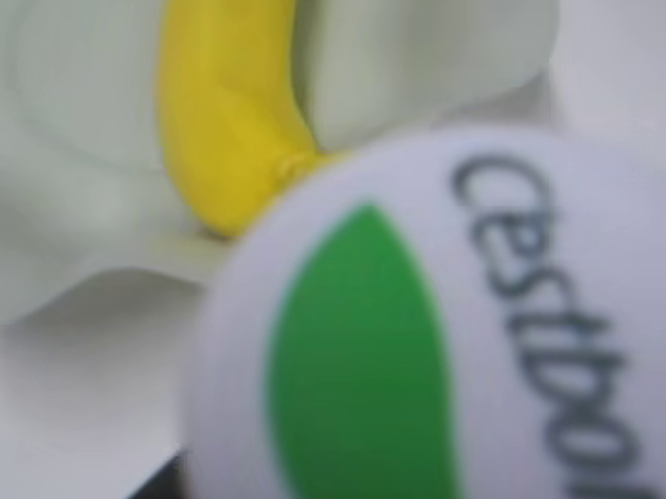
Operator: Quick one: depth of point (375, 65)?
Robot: 10.2 inches.
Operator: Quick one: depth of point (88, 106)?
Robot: 10.5 inches.
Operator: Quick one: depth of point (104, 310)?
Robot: 9.4 inches.
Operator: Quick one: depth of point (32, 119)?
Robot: 10.4 inches.
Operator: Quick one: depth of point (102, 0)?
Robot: 11.1 inches.
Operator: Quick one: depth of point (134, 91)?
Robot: 10.5 inches.
